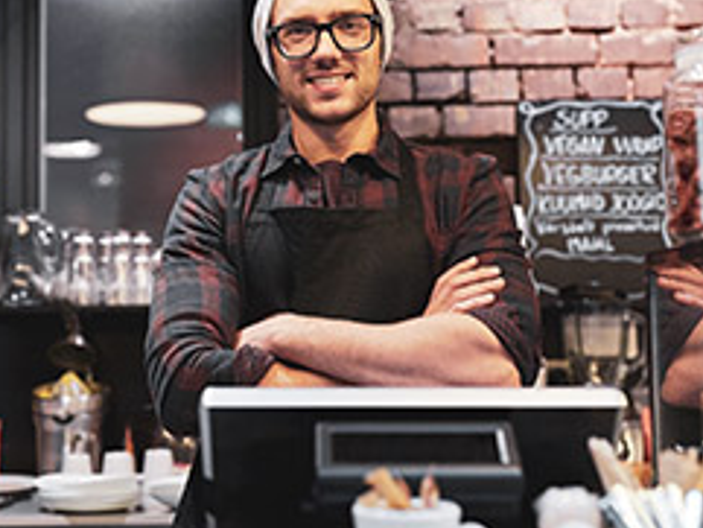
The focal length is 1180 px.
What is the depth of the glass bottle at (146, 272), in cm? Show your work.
Edge pixels: (146, 231), (142, 304)
True size: about 21.5 cm
Apparent size = sqrt((146 - 142)^2 + (304 - 231)^2) = 73 px
Distance = focal length * true size / apparent size = 1180 * 21.5 / 73 = 347.5 cm
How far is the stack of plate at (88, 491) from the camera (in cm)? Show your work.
Edge pixels: (35, 494), (141, 494)
True size: about 26.5 cm
Apparent size = 141 - 35 = 106 px
Distance = focal length * true size / apparent size = 1180 * 26.5 / 106 = 295.0 cm
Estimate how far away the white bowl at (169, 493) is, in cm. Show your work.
Edge pixels: (144, 486), (186, 486)
True size: about 10.4 cm
Apparent size = 186 - 144 = 42 px
Distance = focal length * true size / apparent size = 1180 * 10.4 / 42 = 292.2 cm
